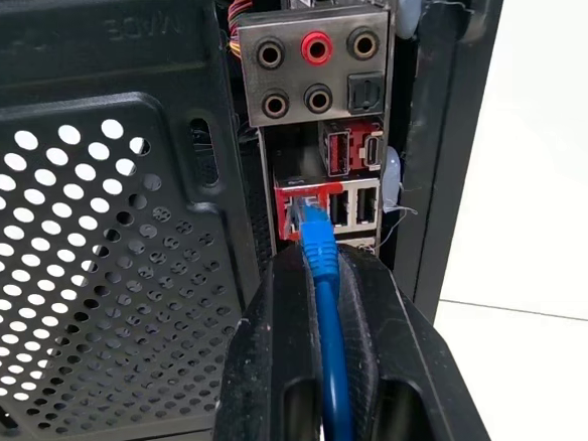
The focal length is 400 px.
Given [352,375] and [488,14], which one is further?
[488,14]

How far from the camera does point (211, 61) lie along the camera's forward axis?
0.090 meters

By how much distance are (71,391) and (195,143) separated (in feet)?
0.370

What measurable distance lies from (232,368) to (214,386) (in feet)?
0.368

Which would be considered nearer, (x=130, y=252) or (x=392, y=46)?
(x=392, y=46)

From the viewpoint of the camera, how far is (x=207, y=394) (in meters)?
0.164

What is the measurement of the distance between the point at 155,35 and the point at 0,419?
0.516 feet

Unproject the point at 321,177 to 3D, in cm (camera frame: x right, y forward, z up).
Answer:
(0.8, 11.4, 1.2)

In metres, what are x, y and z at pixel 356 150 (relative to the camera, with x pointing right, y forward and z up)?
(0.017, 0.109, 0.019)

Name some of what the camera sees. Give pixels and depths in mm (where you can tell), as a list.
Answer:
- red-rimmed port (299, 208): 113 mm
- blue ethernet cable (321, 282)

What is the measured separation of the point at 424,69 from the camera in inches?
3.85

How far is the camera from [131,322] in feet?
0.442

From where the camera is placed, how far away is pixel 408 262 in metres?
0.133

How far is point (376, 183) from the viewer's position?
115mm

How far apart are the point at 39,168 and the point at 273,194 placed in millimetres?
61

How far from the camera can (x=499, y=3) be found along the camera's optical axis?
0.297ft

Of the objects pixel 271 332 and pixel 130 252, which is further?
pixel 130 252

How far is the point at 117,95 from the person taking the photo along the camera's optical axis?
0.091m
